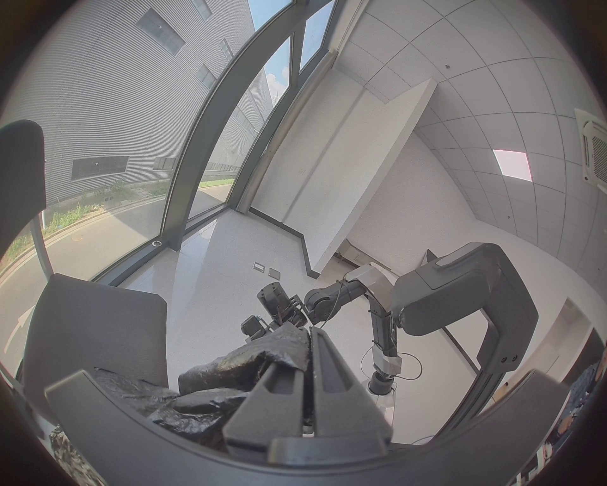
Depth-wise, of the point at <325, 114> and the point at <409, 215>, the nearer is the point at <325, 114>.
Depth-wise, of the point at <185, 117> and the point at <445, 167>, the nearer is the point at <185, 117>.
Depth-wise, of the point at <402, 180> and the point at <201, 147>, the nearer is the point at <201, 147>.
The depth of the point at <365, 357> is 1.2m.
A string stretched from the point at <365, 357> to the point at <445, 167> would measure 4.0m.
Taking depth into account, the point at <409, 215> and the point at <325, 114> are 2.5m apart.
